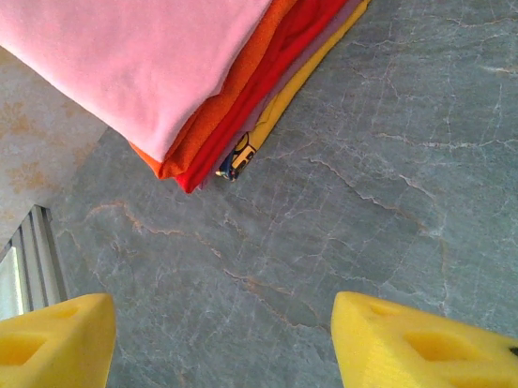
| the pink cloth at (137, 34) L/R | left |
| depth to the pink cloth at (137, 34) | 221 millimeters |
